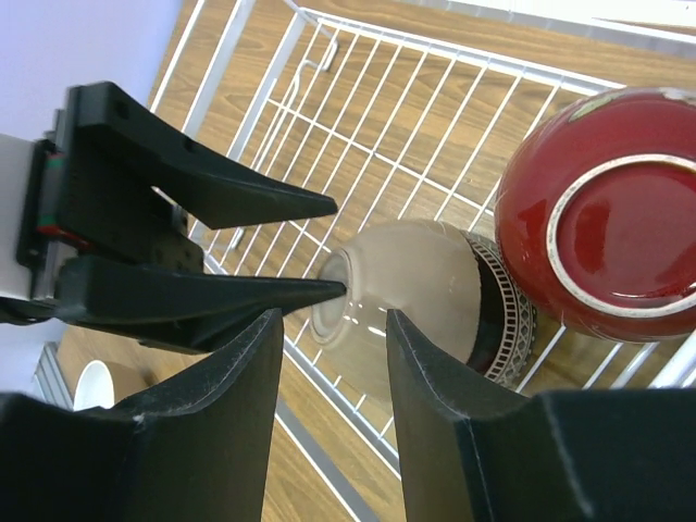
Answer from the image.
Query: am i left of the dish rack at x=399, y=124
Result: yes
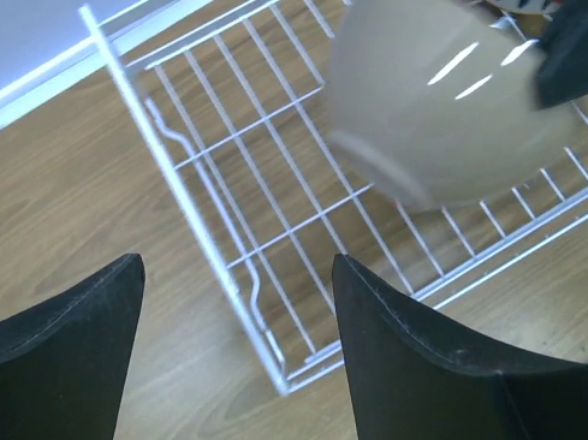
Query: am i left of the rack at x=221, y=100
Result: no
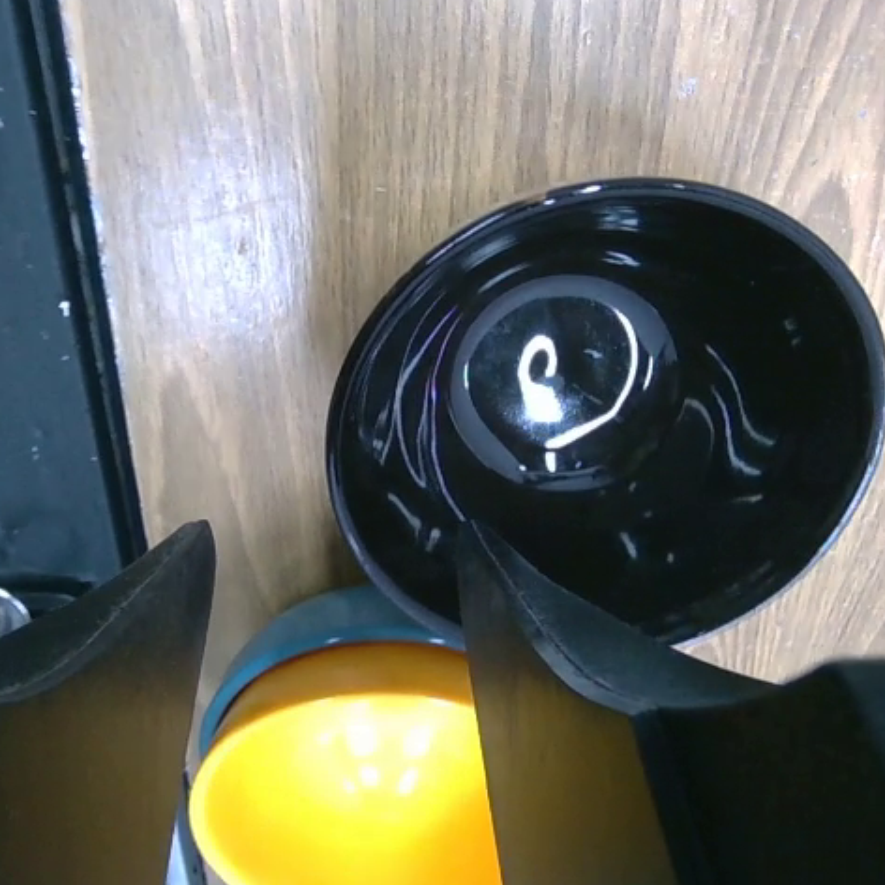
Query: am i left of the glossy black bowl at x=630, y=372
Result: yes
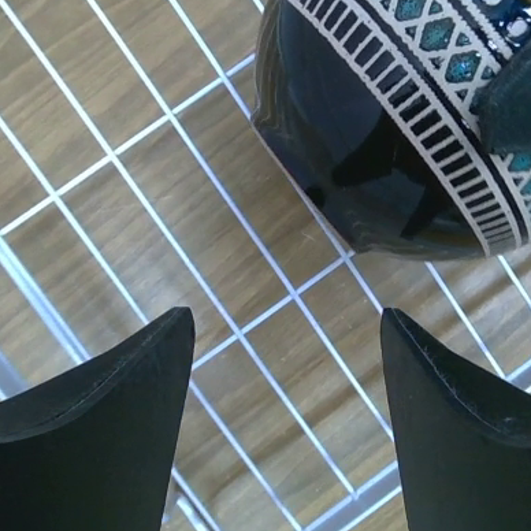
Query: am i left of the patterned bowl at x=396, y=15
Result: yes
